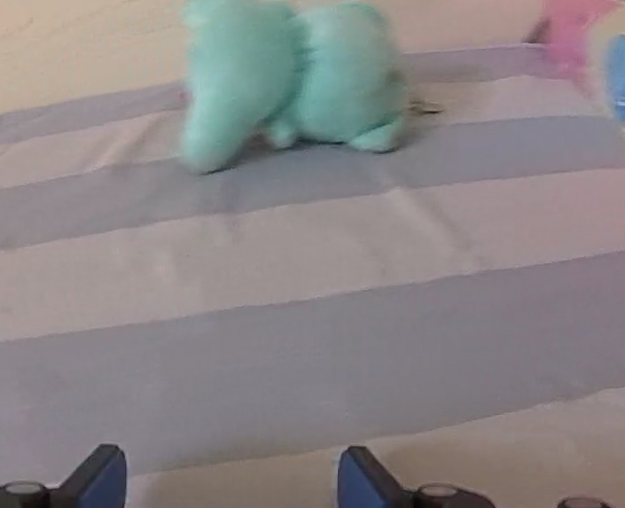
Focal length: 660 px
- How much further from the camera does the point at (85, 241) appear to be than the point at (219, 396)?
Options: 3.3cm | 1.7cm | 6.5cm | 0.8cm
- 6.5cm
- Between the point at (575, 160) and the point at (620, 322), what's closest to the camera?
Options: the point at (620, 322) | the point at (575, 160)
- the point at (620, 322)
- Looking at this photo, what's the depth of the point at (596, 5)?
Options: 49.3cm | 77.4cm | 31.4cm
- 31.4cm
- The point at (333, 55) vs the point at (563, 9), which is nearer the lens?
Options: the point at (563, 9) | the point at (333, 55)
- the point at (333, 55)
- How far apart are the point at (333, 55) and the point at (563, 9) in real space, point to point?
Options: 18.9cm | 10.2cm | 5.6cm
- 18.9cm
